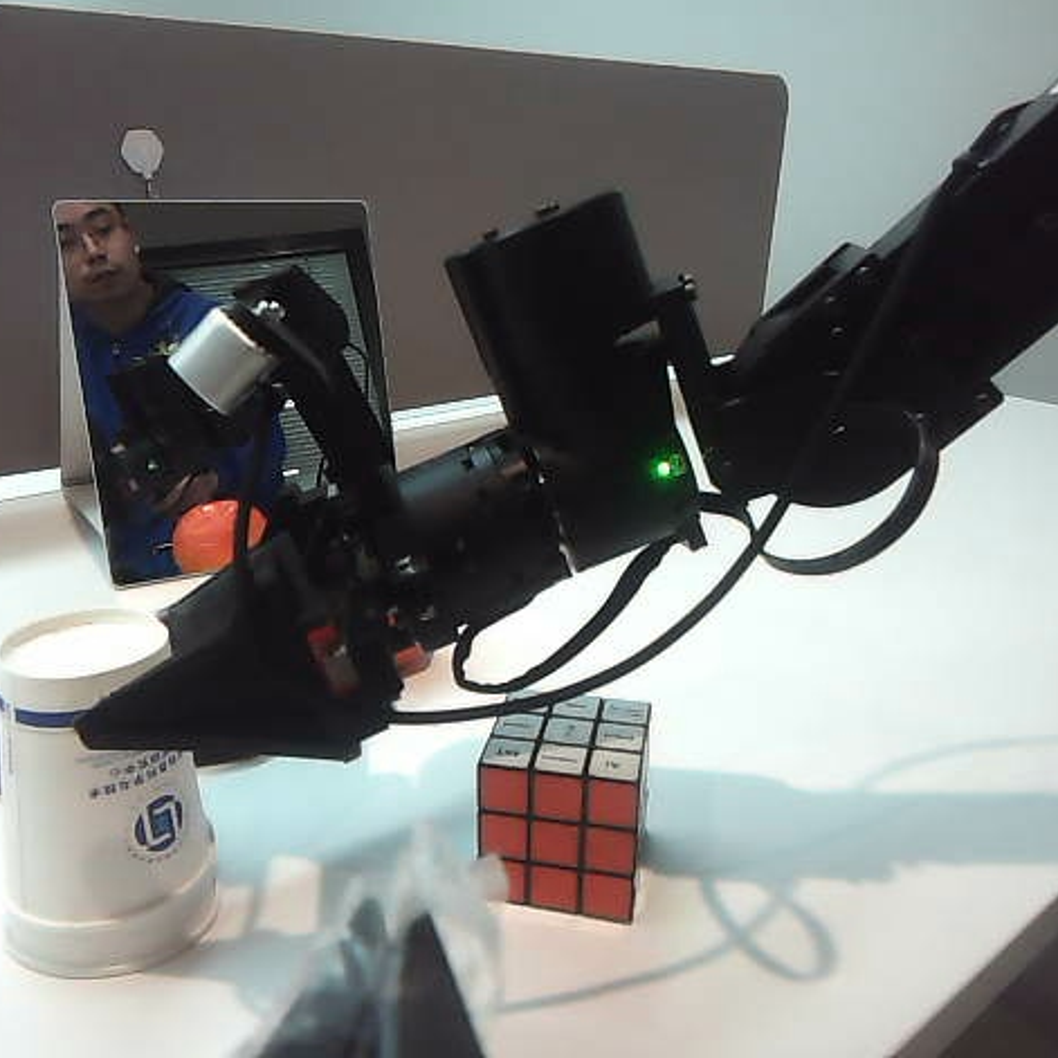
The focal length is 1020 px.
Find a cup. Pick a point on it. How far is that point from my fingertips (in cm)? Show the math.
Where the fingertips would meet: pixel (388, 930), depth ≈ 9.5 cm
Cup: pixel (106, 800), depth ≈ 32.4 cm
Forward = object depth - fingertip depth = 32.4 - 9.5 = 22.9 cm
Right of the fingertips ≈ -11.2 cm
Down from the fingertips ≈ 5.0 cm
Total distance = sqrt(forward^2 + right^2 + down^2) = sqrt(22.9^2 + (-11.2)^2 + 5.0^2) = 26.0 cm
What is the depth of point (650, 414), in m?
0.317
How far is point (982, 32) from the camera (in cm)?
111.4
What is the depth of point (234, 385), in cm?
30.4
